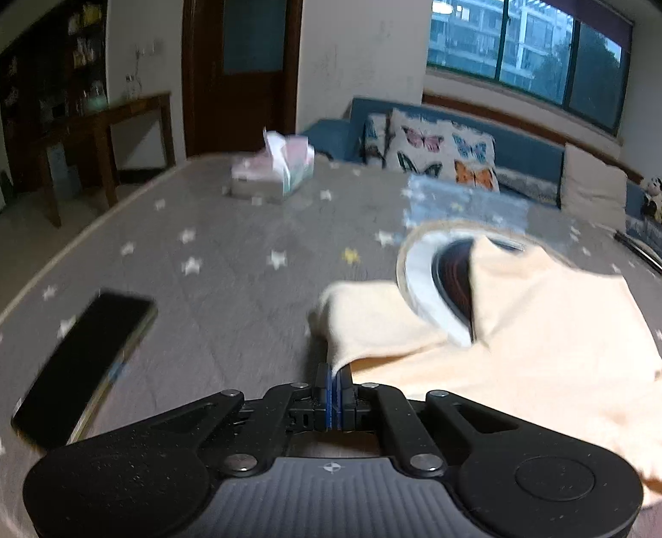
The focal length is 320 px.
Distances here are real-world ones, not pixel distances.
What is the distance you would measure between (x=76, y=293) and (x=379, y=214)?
0.391m

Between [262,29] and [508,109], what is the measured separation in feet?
6.307

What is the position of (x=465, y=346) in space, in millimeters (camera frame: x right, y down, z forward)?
(109, 61, 237)

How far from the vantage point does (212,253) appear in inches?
12.89

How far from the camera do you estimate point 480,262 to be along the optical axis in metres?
0.336

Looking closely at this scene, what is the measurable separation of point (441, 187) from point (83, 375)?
1.939ft

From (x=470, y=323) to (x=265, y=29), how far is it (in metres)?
2.392

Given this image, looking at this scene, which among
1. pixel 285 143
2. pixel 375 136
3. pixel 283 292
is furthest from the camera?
pixel 375 136

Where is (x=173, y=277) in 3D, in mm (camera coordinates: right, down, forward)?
(-157, 6, 291)

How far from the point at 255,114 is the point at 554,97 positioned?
2528 mm

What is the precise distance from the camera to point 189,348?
22.2cm

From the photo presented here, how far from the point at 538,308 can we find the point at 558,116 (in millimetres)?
2671

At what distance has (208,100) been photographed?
2023mm

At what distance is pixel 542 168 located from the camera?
1.614 meters

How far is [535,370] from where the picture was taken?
21.8 cm

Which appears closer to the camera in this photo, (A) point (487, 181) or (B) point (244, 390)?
(B) point (244, 390)

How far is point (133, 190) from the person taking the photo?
7.245 ft

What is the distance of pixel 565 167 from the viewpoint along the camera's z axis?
1.535m

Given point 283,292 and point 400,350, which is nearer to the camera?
point 400,350

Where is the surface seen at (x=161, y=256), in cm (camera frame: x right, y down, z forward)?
(-18.9, -1.7, 32.0)

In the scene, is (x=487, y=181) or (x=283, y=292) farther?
(x=487, y=181)

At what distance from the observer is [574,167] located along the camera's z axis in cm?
148.8

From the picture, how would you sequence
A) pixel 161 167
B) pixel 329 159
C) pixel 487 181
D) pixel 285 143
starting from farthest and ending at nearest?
pixel 161 167, pixel 487 181, pixel 329 159, pixel 285 143
